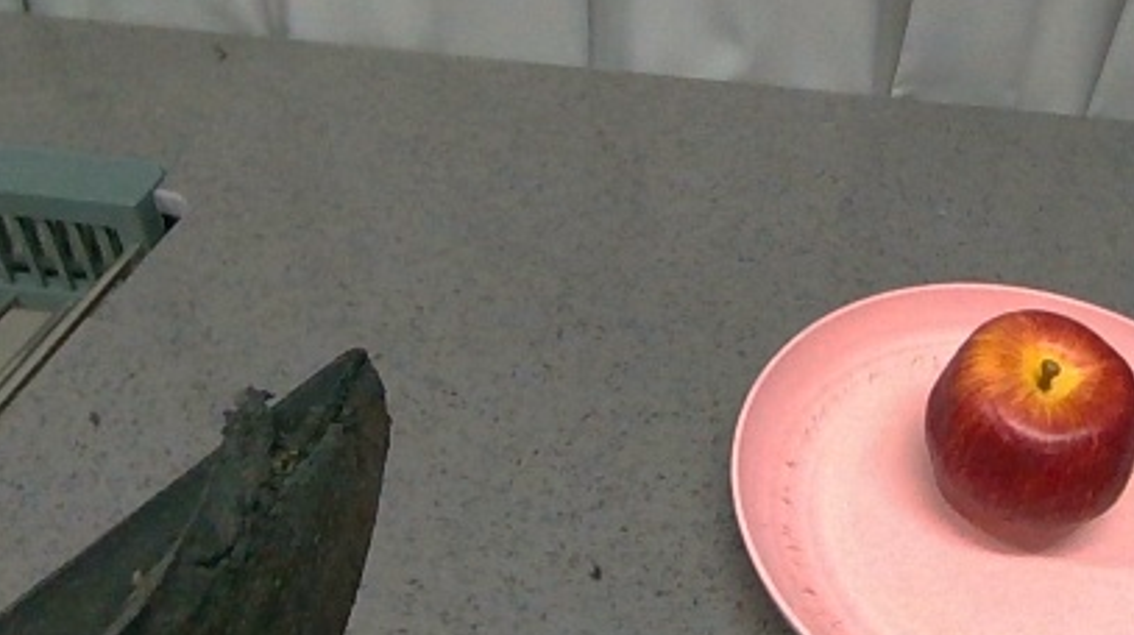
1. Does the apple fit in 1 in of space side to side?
No
